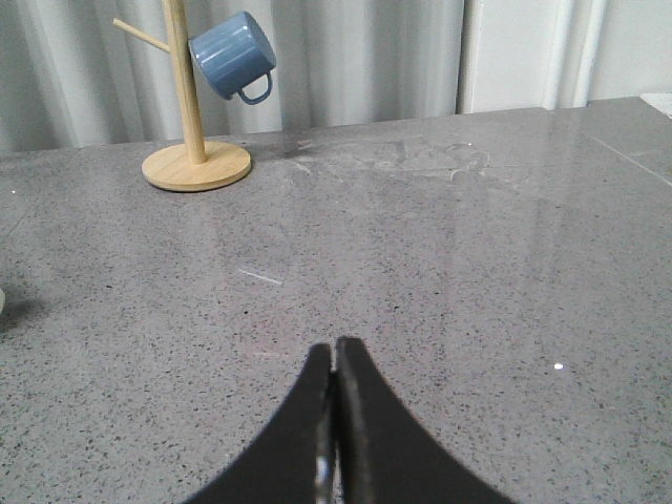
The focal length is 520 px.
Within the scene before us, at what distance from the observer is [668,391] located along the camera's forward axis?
1.029 feet

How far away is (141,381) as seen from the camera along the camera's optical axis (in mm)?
337

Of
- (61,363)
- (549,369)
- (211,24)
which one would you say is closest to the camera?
(549,369)

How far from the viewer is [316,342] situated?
0.362 metres

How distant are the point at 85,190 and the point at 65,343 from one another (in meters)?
0.275

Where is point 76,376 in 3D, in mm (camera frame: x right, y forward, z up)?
(-169, 344, -90)

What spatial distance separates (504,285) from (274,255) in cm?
19.6

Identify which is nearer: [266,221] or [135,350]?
[135,350]

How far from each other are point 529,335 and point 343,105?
0.514 m

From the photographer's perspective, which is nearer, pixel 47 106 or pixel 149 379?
pixel 149 379

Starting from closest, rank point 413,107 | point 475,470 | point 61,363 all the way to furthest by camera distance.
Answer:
1. point 475,470
2. point 61,363
3. point 413,107

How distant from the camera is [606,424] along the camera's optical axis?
295 millimetres

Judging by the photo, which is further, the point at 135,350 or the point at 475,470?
the point at 135,350

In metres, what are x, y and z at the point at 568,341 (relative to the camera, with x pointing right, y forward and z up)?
(0.160, 0.353, -0.069)

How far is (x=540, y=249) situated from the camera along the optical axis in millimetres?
453

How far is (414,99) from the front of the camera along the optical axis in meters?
0.788

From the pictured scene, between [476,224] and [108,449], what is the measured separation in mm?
358

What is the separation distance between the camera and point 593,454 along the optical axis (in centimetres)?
27.9

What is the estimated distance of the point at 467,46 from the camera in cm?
75.3

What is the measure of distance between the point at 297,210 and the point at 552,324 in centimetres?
27.0

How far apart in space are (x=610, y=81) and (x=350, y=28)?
405mm

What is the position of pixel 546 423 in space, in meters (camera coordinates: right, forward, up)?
(0.122, 0.297, -0.105)

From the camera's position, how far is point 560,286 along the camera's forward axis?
0.406 m
